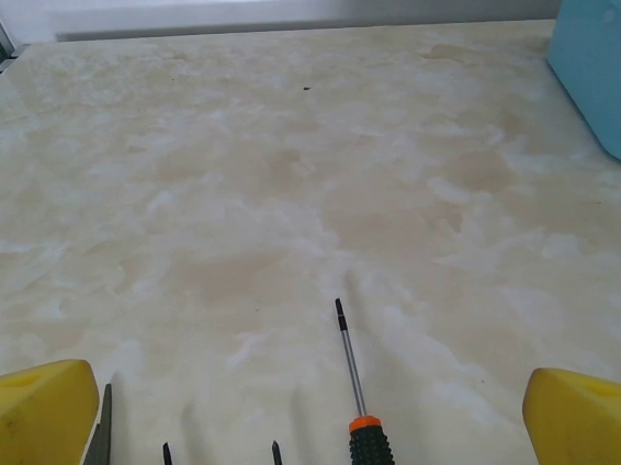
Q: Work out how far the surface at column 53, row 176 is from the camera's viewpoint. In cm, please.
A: 25.4 centimetres
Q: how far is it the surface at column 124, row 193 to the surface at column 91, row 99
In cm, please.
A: 12.1 centimetres
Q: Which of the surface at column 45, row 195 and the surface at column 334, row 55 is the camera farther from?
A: the surface at column 334, row 55
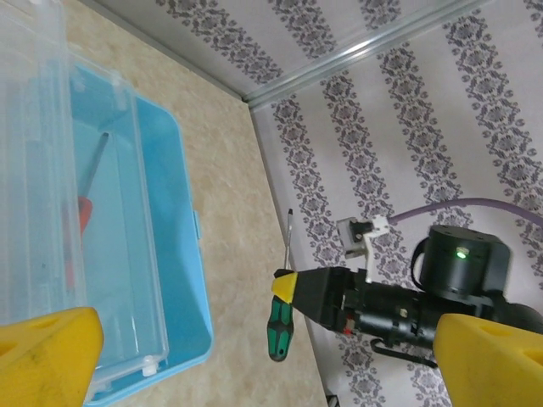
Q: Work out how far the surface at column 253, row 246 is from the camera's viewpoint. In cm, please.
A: 61.6 centimetres
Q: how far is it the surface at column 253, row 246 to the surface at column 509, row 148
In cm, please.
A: 51.4 centimetres
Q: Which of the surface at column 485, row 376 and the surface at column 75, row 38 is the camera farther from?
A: the surface at column 75, row 38
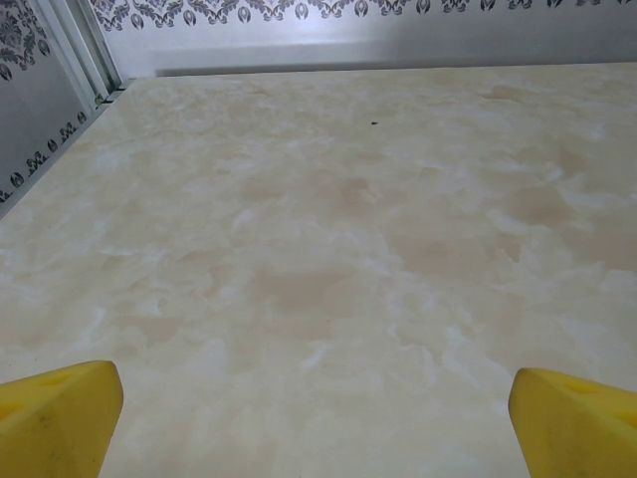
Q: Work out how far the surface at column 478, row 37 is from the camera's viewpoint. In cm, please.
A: 38.5 centimetres
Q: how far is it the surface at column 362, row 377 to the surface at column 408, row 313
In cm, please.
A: 4.0 centimetres
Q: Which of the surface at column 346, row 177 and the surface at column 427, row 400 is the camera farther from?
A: the surface at column 346, row 177
